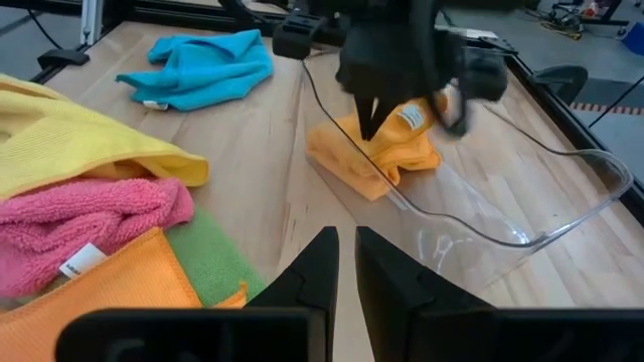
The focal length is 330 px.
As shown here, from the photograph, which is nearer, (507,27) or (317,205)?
(317,205)

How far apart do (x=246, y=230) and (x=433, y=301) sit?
0.826 ft

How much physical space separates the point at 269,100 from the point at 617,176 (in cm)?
44.8

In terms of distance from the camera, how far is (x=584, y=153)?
43.5 cm

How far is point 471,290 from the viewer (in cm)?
27.7

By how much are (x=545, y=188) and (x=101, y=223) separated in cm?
44.0

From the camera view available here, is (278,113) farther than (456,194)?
Yes

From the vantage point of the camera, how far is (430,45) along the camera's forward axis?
203 millimetres

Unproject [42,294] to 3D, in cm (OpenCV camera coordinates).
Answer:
(-17.3, 7.0, 20.2)

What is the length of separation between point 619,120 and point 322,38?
2933 millimetres

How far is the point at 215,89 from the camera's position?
0.43 metres

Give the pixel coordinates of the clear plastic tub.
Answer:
[564, 217]

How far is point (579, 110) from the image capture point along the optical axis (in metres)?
2.30

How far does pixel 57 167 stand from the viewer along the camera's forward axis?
0.22 metres

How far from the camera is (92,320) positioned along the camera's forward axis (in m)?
0.04

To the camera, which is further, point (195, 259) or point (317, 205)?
point (317, 205)

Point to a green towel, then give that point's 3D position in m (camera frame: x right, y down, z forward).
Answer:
(206, 263), at (-0.083, 0.060, 0.241)

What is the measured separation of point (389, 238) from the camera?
1.004 ft

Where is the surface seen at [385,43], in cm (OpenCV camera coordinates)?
(4.1, -8.7, 20.5)
